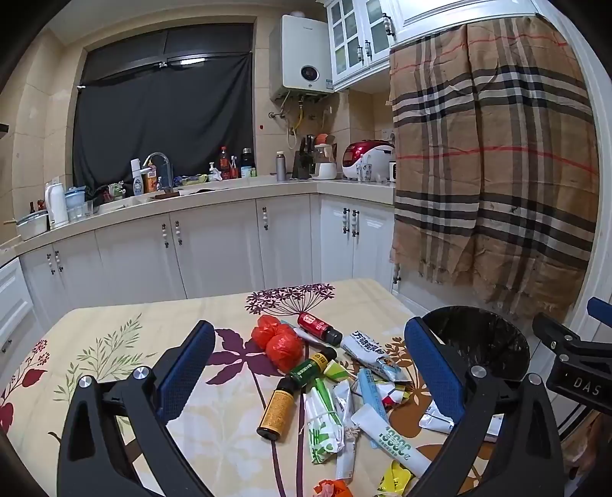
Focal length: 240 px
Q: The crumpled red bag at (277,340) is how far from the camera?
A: The camera's distance to the crumpled red bag at (277,340) comes out to 263 mm.
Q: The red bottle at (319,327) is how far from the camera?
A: The camera's distance to the red bottle at (319,327) comes out to 316 mm.
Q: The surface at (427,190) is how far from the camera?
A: The camera's distance to the surface at (427,190) comes out to 567 mm.
